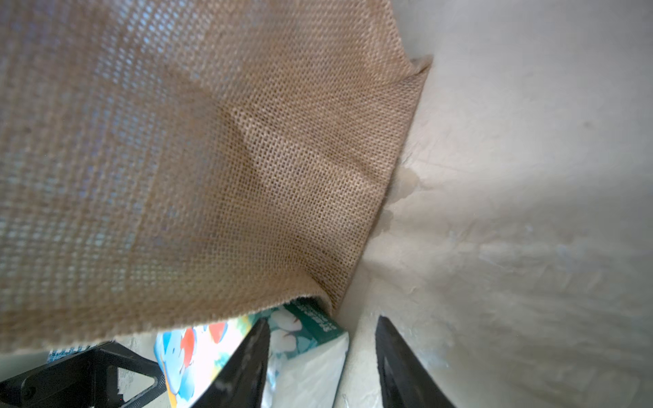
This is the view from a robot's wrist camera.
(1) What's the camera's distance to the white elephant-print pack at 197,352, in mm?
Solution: 135 mm
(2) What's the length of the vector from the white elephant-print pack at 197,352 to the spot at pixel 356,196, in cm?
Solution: 12.8 cm
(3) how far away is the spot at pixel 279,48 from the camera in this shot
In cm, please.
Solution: 10.1 cm
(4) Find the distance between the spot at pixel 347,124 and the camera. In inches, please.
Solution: 5.3 in
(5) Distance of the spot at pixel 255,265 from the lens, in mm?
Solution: 115 mm
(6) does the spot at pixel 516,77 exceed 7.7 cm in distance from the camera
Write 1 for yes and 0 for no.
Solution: 1
